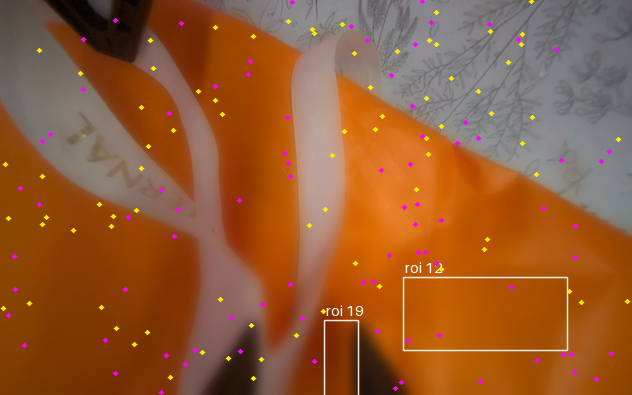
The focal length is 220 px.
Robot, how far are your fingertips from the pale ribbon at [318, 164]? 7.6cm.
